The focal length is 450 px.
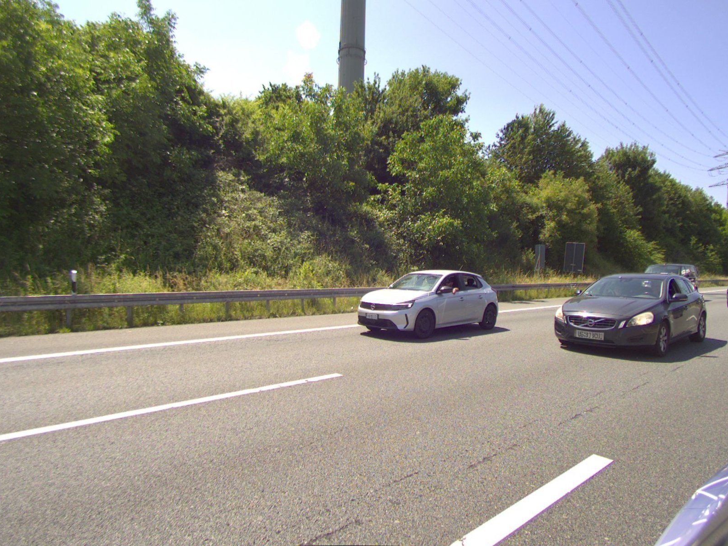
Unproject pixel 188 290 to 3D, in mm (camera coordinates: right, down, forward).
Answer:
(-5031, 479, 12727)

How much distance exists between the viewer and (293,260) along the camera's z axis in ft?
59.4

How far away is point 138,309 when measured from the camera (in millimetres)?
11628

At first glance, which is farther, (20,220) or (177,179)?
(177,179)

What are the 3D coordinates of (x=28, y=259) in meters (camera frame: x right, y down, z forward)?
(-9.95, -0.39, 13.06)

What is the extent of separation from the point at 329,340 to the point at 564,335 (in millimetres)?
4572

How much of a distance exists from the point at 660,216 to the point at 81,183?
2650 inches

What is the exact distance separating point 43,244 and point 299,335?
993cm

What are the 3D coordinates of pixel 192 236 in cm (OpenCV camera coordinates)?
(-653, -131, 1691)

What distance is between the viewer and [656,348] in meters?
8.14

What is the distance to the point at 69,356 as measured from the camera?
7195 millimetres

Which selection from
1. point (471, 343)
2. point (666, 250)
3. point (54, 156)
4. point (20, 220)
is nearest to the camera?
point (471, 343)

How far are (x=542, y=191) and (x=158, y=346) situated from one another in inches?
1356

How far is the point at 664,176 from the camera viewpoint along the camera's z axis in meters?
75.1

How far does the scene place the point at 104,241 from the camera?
14.8m

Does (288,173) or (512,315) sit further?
(288,173)

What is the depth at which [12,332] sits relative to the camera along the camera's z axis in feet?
30.7

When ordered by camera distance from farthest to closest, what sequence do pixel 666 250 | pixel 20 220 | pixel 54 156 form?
1. pixel 666 250
2. pixel 54 156
3. pixel 20 220

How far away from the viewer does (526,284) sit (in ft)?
80.0

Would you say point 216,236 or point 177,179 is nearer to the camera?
point 216,236

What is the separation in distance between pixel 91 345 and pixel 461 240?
18.7 m

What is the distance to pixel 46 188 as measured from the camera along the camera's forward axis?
43.2 feet

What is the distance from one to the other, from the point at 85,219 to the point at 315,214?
979cm
